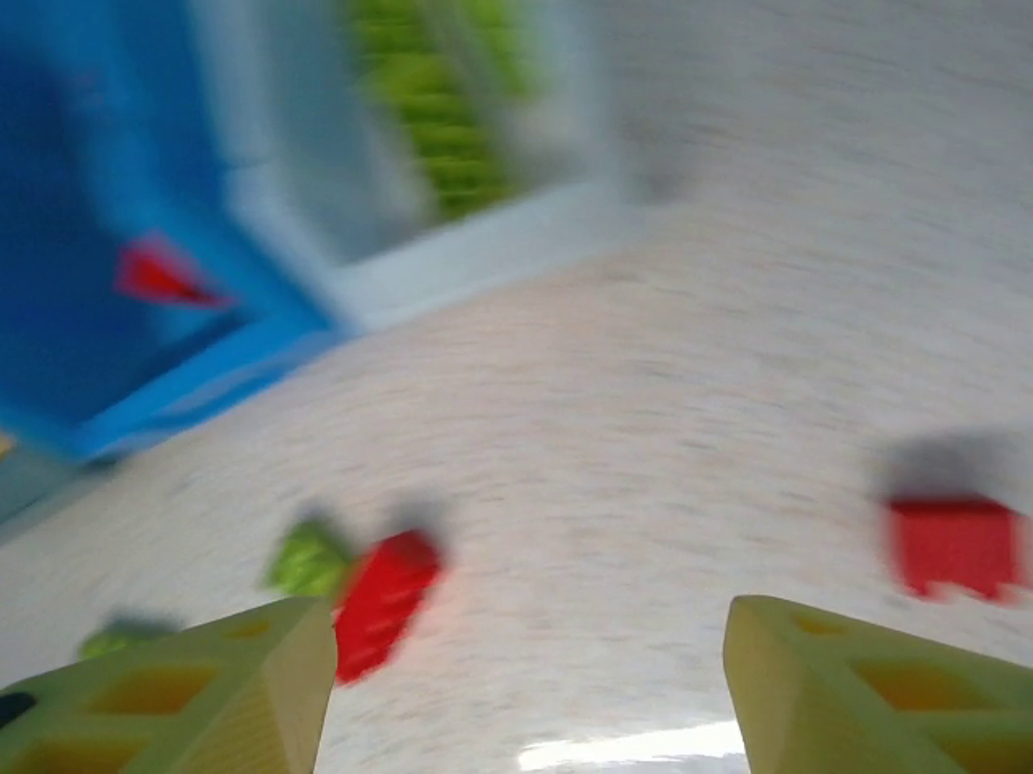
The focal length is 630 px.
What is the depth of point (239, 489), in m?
0.323
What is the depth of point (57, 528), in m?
0.388
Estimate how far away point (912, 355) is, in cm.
20.0
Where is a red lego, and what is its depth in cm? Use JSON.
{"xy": [393, 581], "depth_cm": 24.6}
